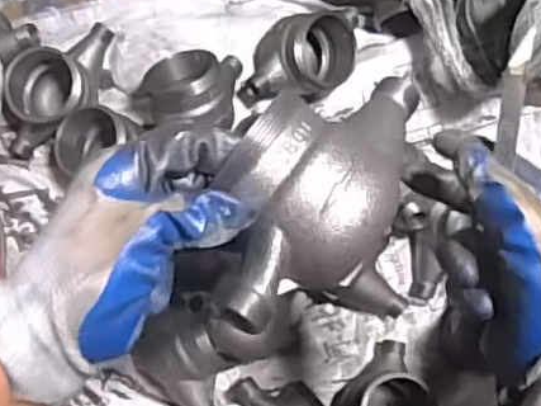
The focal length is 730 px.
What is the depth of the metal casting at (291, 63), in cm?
77.9
